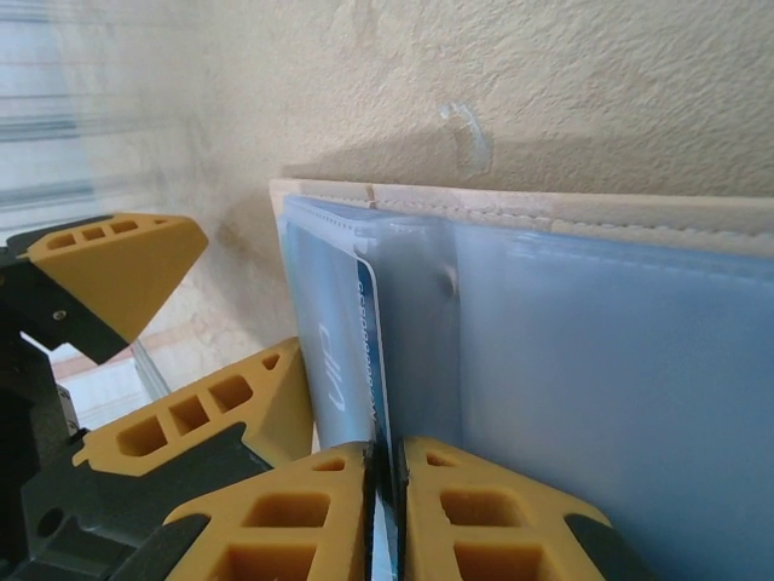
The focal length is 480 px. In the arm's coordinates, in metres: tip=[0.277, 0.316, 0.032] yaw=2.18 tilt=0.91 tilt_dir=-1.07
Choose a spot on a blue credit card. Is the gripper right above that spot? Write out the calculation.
Blue credit card: pixel (368, 346)
Spot straight below the gripper: (387, 459)
Gap right in the image ≈ -0.006 m
Gap up in the image ≈ 0.023 m
Image right, in the arm's axes = (cos(yaw), sin(yaw)) = (cos(2.18), sin(2.18)) = (-0.572, 0.820)
Image up, in the arm's axes = (-sin(yaw), cos(yaw)) = (-0.820, -0.572)
Move = gap right × image right + gap up × image up = -0.006 × (-0.572, 0.820) + 0.023 × (-0.820, -0.572) = (-0.015, -0.018) m
New position = tip + move = (0.277, 0.316) + (-0.015, -0.018) = (0.262, 0.298) m
Distance to move = √((-0.015)² + (-0.018)²) = 0.023 m
Lined up (within 0.02 m)? 0.023 ≥ 0.02, so no
